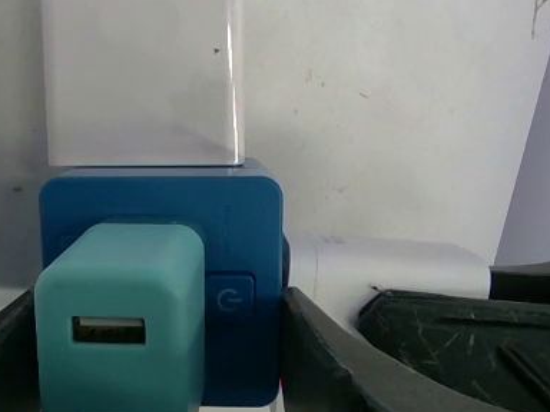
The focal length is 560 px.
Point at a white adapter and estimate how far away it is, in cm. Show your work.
Location: (141, 29)
Endpoints: (45, 60), (241, 60)
Span in pixels = 241 - 45 = 196 px
Actual span ~ 5.1 cm
Depth = focal length * actual span / span in pixels = 560 * 5.1 / 196 = 14.6 cm
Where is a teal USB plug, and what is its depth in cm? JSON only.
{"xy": [119, 301], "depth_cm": 10.1}
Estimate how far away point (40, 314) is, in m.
0.102
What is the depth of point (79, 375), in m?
0.102
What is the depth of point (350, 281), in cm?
15.2
